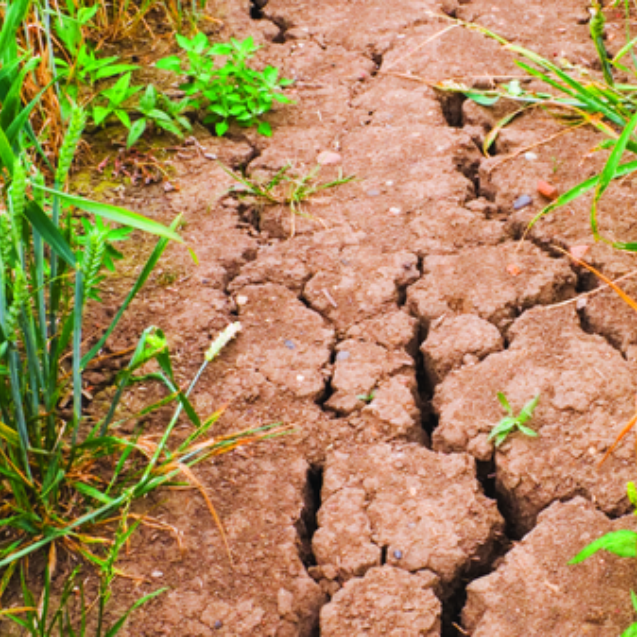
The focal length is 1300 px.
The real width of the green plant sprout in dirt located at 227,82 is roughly 0.13 m.
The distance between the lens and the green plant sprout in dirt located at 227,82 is 1.35 m.
